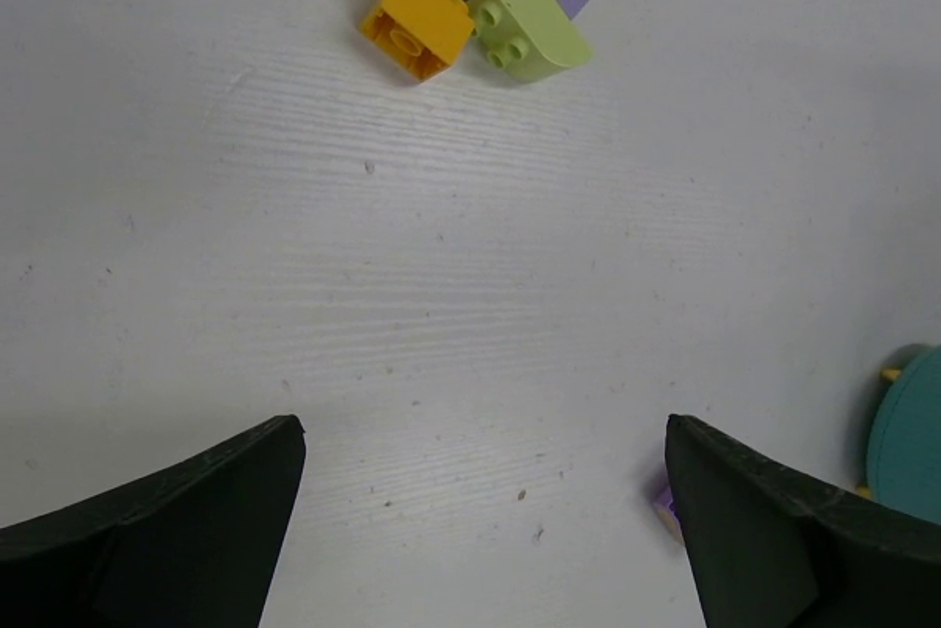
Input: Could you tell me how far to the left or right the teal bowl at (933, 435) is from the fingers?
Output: right 0.278m
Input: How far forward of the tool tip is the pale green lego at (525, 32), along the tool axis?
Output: approx. 0.163m
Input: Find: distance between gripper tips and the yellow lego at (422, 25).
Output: approx. 0.152m
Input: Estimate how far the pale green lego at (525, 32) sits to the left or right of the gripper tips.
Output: right 0.015m
